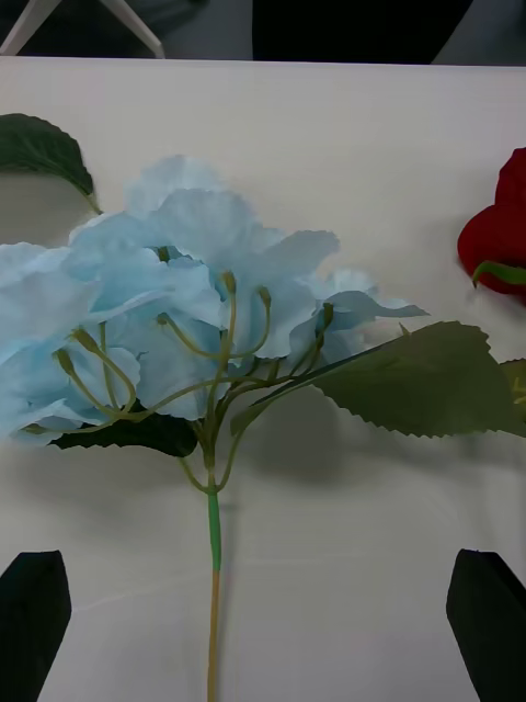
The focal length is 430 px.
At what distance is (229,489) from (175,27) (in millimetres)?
1569

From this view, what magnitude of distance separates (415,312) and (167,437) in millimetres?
103

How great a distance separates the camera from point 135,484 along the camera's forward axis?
19.0 cm

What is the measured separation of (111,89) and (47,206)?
0.296 feet

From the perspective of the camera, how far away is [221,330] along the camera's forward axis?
153mm

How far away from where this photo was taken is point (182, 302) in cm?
14.8

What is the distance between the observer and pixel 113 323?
5.77 inches

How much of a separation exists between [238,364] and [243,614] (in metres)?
0.105

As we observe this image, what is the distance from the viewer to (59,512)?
18.4 cm

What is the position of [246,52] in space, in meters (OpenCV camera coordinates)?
(-0.045, -0.912, 1.294)

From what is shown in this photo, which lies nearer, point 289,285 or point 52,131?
point 289,285

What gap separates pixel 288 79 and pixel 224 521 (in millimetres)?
263

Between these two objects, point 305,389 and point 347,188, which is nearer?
point 305,389

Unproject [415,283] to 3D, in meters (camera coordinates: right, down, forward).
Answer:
(0.083, -0.036, 0.230)

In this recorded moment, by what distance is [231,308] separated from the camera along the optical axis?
0.488 feet

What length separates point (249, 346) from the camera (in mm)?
159

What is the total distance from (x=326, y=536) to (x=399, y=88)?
272 millimetres

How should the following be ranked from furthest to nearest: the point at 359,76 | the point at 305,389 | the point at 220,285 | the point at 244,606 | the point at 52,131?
the point at 359,76
the point at 52,131
the point at 305,389
the point at 244,606
the point at 220,285

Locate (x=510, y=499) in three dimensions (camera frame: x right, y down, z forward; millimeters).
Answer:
(116, 69, 197)

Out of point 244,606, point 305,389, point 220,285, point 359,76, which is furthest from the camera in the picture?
point 359,76

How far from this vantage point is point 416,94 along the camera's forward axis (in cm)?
27.3

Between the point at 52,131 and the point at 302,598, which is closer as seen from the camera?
the point at 302,598

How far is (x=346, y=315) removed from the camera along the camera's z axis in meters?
0.173
